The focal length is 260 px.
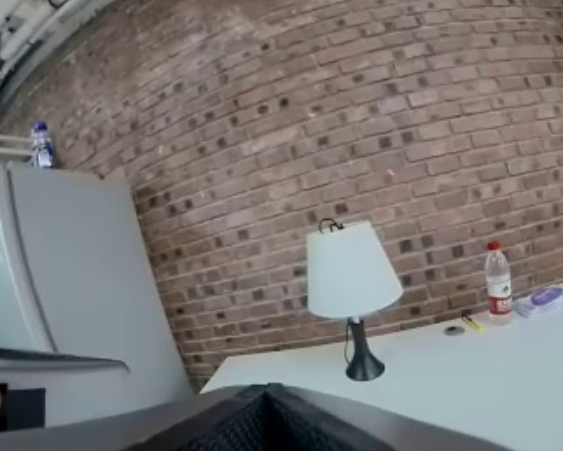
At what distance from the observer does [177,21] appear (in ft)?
3.128

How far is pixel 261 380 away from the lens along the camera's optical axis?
0.651 metres

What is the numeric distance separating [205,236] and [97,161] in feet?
2.189

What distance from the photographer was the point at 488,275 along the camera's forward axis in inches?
23.24

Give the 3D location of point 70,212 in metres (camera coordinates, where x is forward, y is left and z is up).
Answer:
(0.659, 0.626, 0.052)

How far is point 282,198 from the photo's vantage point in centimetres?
91.5

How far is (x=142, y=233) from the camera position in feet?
3.389

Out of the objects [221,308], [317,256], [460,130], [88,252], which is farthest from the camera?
[221,308]

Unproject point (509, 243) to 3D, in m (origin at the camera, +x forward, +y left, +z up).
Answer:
(0.773, -0.803, -0.046)

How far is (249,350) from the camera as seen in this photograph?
0.971 metres

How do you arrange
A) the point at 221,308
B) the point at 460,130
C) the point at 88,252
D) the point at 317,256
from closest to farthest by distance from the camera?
the point at 317,256 → the point at 88,252 → the point at 460,130 → the point at 221,308

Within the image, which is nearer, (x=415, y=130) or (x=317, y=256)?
(x=317, y=256)

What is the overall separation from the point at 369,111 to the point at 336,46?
0.268 m

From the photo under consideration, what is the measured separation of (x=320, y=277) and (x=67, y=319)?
66.3 centimetres

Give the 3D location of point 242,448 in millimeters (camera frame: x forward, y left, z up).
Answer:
(75, 13, -80)

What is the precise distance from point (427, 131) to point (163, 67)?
3.418 ft

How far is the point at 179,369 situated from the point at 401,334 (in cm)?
84.7

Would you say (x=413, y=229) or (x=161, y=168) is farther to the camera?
(x=161, y=168)

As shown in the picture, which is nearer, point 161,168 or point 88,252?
point 88,252

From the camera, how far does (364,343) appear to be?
1.879ft

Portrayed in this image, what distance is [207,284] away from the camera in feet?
3.243

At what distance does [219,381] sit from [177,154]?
2.723ft

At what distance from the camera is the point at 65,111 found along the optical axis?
1.093 meters
